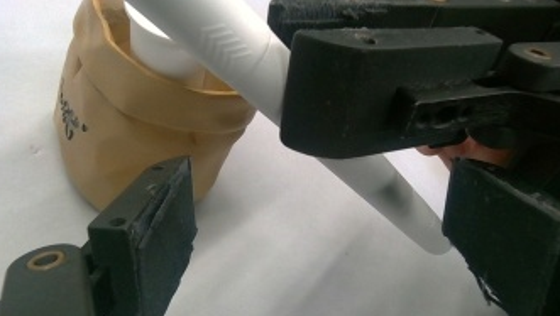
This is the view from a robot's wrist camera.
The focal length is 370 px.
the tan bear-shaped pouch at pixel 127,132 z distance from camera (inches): 5
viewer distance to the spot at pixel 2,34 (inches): 8
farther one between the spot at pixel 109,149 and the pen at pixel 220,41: spot at pixel 109,149
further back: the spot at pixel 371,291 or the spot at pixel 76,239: spot at pixel 371,291
